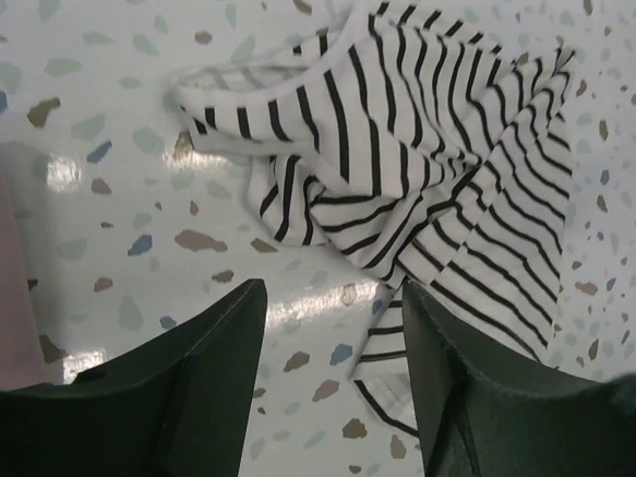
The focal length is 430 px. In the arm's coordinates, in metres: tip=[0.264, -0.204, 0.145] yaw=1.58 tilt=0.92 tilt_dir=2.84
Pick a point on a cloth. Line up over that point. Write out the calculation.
Cloth: at (406, 148)
Going straight down, the gripper lands at: (260, 259)
Offset right in the picture ≈ 0.072 m
Offset up in the picture ≈ 0.066 m
Picture right, in the arm's axes = (cos(yaw), sin(yaw)) = (cos(1.58), sin(1.58)) = (-0.009, 1.000)
Picture up, in the arm's axes = (-sin(yaw), cos(yaw)) = (-1.000, -0.009)
Move = offset right × picture right + offset up × picture up = 0.072 × (-0.009, 1.000) + 0.066 × (-1.000, -0.009) = (-0.067, 0.071) m
New position = tip + move = (0.264, -0.204) + (-0.067, 0.071) = (0.197, -0.133) m
Length of the move = √((-0.067)² + 0.071²) = 0.098 m
Lined up before moving (within 0.02 m)? 0.098 ≥ 0.02, so no
